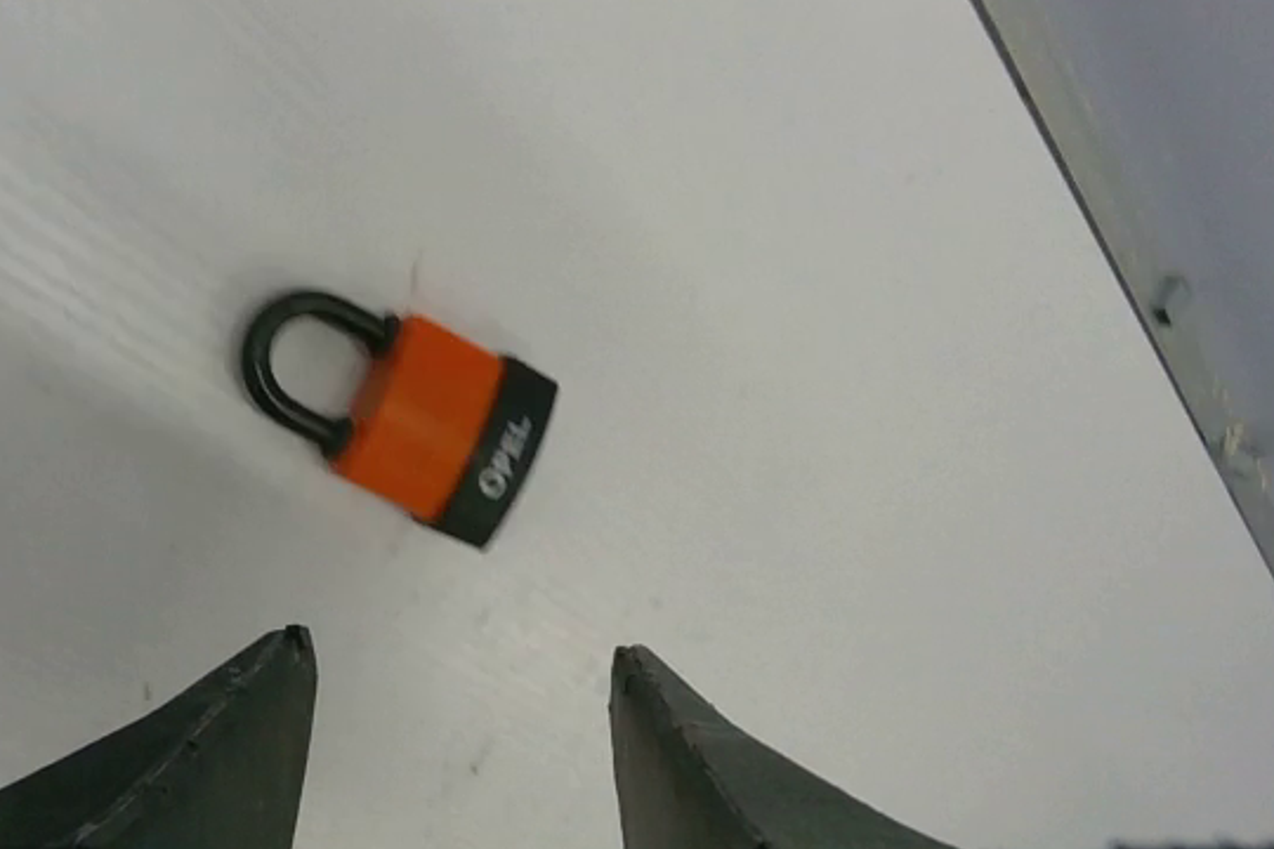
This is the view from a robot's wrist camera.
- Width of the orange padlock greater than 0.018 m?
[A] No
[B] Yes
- B
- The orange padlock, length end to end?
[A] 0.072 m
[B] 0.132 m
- A
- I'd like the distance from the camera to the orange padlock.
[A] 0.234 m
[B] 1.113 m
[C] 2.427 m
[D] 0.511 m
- A
